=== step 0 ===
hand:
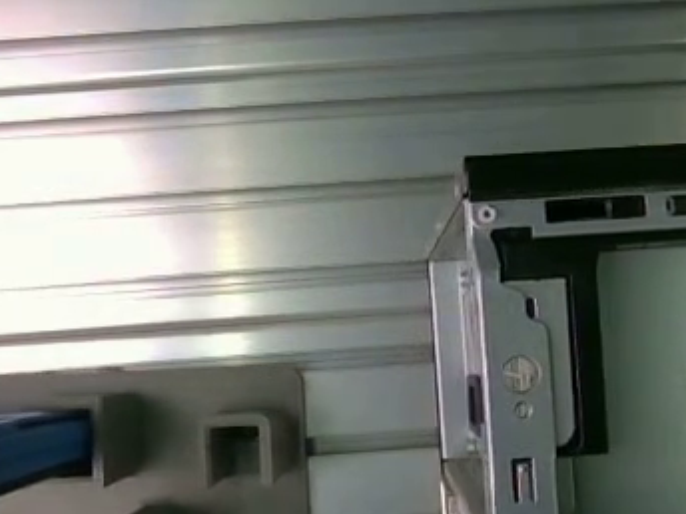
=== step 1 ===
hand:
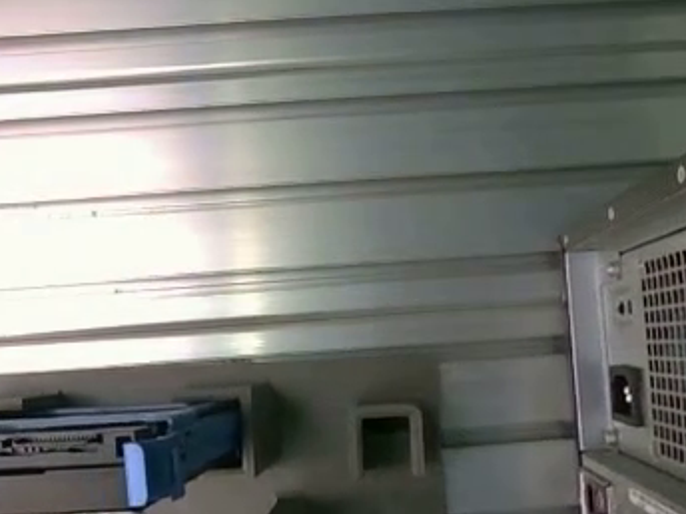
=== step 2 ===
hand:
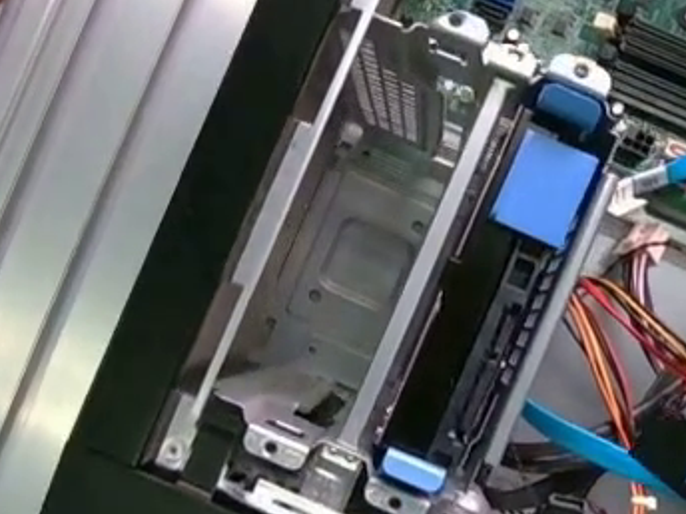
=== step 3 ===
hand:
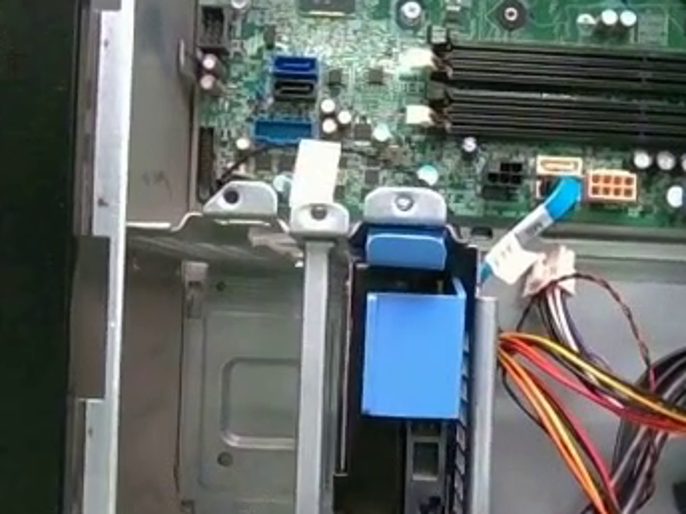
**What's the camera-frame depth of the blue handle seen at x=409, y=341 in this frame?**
167 millimeters

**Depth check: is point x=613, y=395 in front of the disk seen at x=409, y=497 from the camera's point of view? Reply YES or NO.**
NO

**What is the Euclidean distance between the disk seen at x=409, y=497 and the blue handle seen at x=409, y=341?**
35 millimeters

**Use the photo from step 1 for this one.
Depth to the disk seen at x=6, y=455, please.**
215 millimeters

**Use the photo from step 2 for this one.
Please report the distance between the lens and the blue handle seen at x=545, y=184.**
210 millimeters

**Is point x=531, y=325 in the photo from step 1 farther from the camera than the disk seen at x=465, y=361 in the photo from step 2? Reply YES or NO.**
YES

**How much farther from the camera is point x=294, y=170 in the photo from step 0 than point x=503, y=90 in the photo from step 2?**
167 millimeters

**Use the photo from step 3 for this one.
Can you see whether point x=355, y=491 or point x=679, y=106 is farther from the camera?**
Point x=679, y=106

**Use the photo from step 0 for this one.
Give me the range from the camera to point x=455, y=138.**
380 millimeters

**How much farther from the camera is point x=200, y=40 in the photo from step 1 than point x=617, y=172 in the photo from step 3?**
90 millimeters

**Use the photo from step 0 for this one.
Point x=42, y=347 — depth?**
379 millimeters

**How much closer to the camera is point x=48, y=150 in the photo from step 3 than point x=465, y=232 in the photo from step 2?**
59 millimeters

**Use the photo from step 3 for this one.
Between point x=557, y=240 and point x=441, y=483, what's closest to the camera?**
Point x=441, y=483

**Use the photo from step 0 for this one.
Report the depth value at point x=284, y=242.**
379 millimeters

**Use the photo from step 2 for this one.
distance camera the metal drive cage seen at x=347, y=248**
372 millimeters

